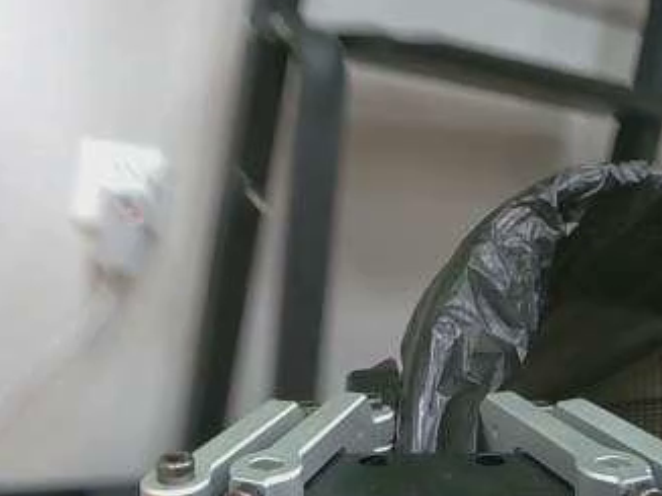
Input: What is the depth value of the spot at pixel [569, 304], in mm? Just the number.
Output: 267
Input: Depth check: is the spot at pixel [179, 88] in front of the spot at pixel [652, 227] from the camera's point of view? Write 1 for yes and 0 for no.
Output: 0
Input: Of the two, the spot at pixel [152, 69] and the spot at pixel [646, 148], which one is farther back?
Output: spot at pixel [646, 148]
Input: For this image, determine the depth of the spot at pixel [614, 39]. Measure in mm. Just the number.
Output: 1071
